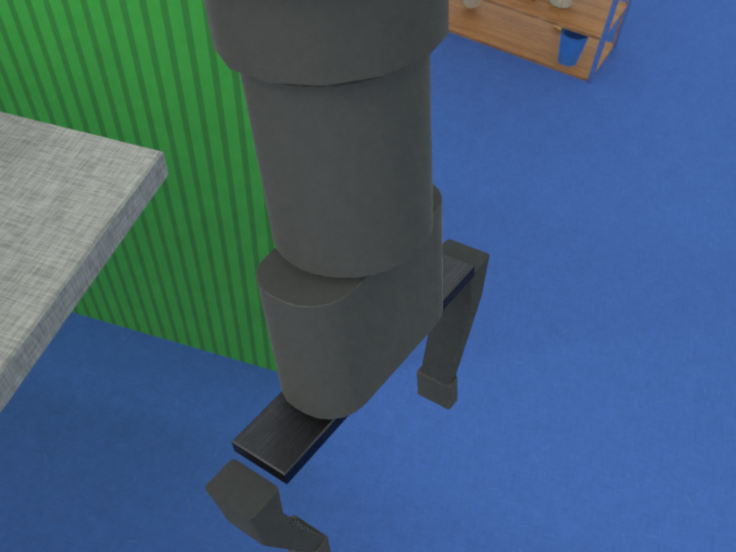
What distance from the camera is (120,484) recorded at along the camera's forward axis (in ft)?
4.485

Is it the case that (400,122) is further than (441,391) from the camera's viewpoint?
No

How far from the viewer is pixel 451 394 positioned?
0.340 meters

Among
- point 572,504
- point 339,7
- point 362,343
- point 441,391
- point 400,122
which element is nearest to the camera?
point 339,7

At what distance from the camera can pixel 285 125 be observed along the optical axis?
0.188 m

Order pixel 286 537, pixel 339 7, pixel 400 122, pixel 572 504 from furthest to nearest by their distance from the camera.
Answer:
pixel 572 504 → pixel 286 537 → pixel 400 122 → pixel 339 7

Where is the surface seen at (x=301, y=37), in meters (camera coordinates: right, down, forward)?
(-0.015, -0.053, 0.165)

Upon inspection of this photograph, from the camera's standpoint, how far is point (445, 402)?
0.343m

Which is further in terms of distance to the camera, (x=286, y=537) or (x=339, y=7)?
(x=286, y=537)

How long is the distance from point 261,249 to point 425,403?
489mm

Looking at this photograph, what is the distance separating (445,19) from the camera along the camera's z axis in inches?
7.22

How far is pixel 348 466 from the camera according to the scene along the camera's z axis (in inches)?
55.41

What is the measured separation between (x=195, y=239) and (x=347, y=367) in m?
1.087

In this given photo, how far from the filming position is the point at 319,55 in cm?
16.7

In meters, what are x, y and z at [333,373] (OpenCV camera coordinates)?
(-0.011, 0.030, 0.233)

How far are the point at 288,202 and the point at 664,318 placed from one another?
1609 millimetres

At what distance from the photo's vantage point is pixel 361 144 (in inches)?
7.44

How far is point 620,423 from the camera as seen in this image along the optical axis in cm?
148.8

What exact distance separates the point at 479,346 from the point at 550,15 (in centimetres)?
109.8

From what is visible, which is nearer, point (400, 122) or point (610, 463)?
point (400, 122)

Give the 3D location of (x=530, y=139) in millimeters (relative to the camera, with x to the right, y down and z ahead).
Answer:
(439, -371, 2030)

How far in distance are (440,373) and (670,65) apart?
2240 millimetres
